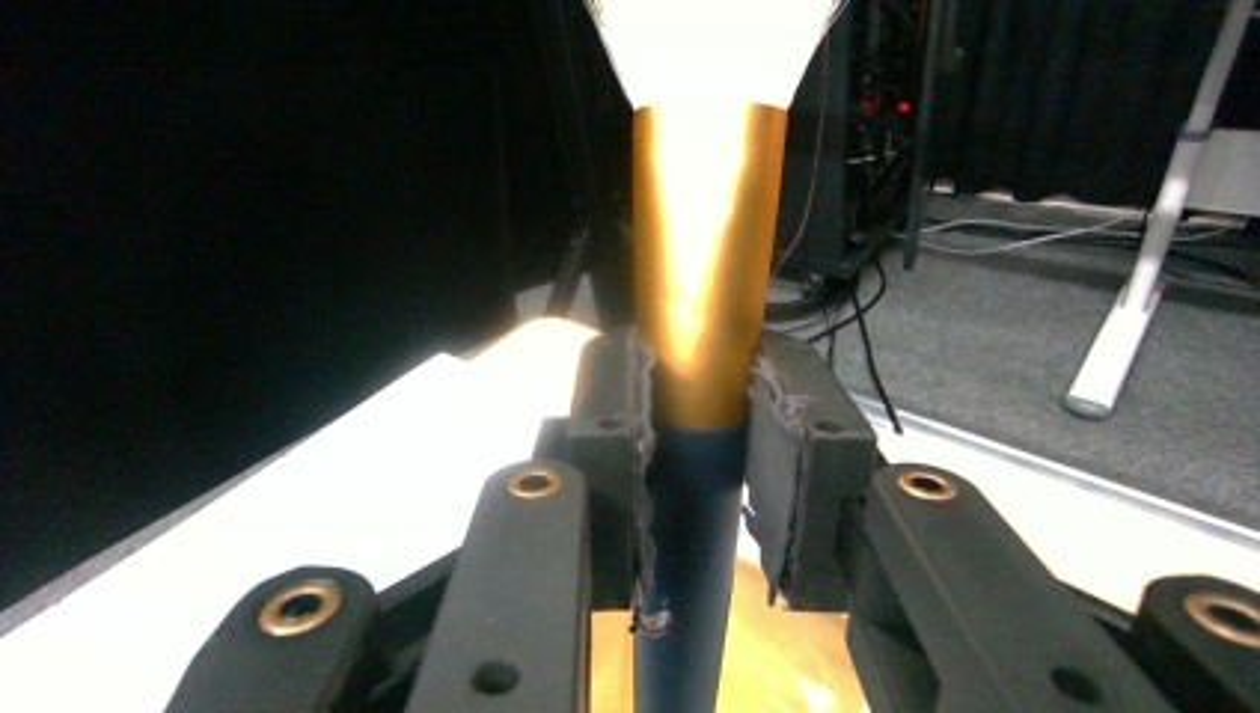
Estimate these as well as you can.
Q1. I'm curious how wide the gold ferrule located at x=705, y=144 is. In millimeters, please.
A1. 18

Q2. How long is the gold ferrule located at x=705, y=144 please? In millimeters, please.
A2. 44

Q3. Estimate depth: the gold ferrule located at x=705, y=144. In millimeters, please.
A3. 83

